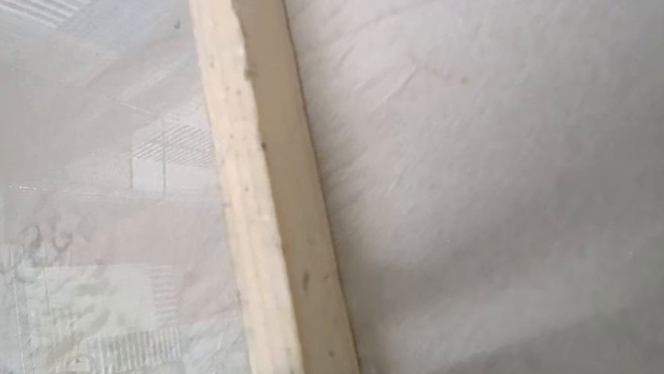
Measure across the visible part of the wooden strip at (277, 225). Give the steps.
Actual span ≈ 2.3 cm
Opposite edges: (228, 233), (327, 217)
Span in the image = sqrt((327 - 228)^2 + (233 - 217)^2) = 100 px
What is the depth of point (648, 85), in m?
0.087
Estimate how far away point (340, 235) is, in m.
0.121
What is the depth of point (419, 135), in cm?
11.1
